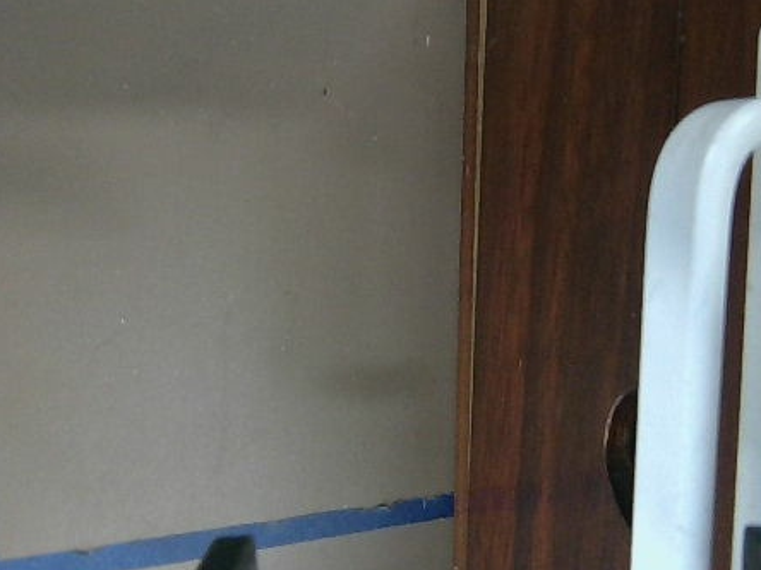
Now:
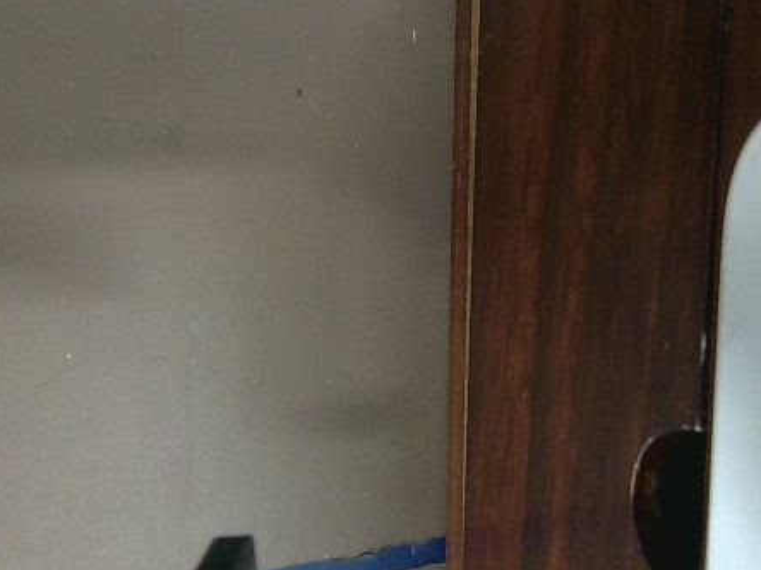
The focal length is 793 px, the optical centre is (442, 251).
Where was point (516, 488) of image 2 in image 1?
[513, 446]
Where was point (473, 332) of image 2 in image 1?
[479, 308]
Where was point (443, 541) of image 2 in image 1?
[451, 498]
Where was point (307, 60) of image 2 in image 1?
[331, 63]
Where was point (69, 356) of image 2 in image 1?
[122, 321]
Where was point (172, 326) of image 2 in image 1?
[211, 297]
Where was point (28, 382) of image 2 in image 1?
[87, 343]
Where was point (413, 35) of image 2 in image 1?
[427, 39]
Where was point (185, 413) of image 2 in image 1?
[222, 374]
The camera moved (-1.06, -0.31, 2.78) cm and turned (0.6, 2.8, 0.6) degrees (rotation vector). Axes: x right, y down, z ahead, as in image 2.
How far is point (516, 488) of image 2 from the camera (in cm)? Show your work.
Same point in image 1: (513, 446)
Lens distortion: small
Corrected for the turn = (513, 446) rotated by (-0.6, -2.8, -0.6) degrees = (476, 454)
Disparity in x = 476 - 516 = -40 px
Pixels from centre = 476 - 442 = 34 px
Depth = (focal length * move right - pixels from centre * move ahead) / disparity = (793 * (-1.06) - 34 * 2.78) / (-40) = (-840.58 - 94.52) / (-40) = -935.1 / (-40) = 23.4 cm
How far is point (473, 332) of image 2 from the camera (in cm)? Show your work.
Same point in image 1: (479, 308)
Lens distortion: small
Corrected for the turn = (479, 308) rotated by (-0.6, -2.8, -0.6) degrees = (441, 316)
Disparity in x = 441 - 473 = -32 px
Pixels from centre = 441 - 442 = -1 px
Depth = (focal length * move right - pixels from centre * move ahead) / disparity = (793 * (-1.06) - (-1) * 2.78) / (-32) = (-840.58 - (-2.78)) / (-32) = -837.8 / (-32) = 26.2 cm
